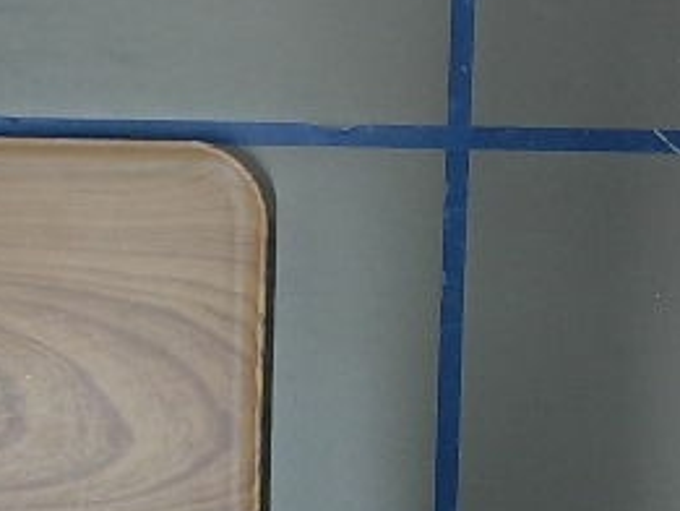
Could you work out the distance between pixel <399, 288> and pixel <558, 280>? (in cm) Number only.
6.9
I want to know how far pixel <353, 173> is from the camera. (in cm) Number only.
52.1
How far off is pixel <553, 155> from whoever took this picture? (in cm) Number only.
52.3
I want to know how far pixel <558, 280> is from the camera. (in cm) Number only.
52.9
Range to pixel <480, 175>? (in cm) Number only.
52.3
